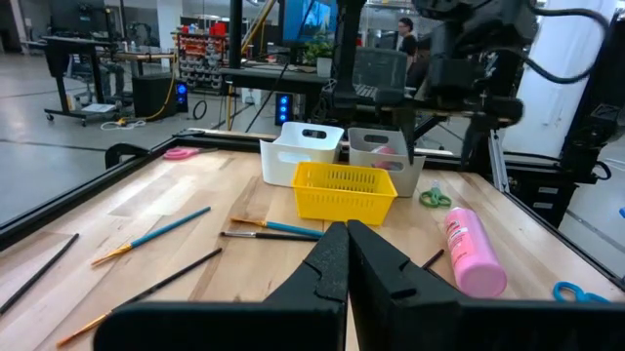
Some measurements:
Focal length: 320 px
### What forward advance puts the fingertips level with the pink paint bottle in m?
It's 0.176 m.

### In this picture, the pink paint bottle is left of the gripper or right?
Right, I think.

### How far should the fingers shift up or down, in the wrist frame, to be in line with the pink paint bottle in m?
Move 0.143 m down.

